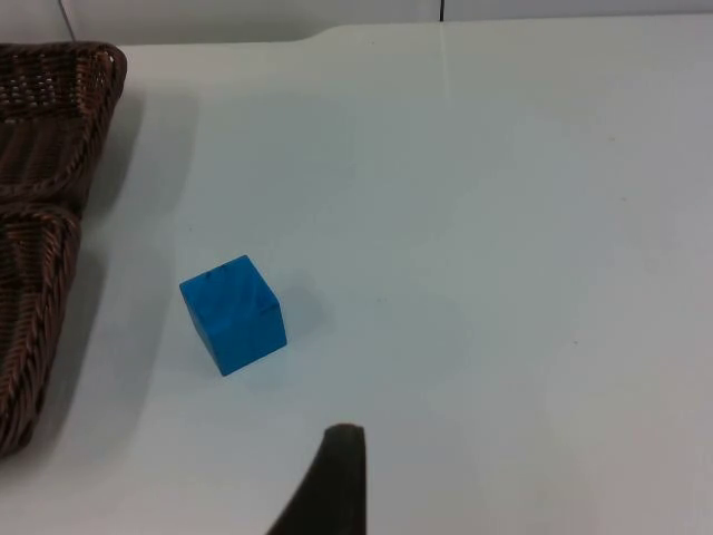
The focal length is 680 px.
**Question:** width check, the blue cube vs 4.4 in: is it wider
Yes or no?
**Answer:** no

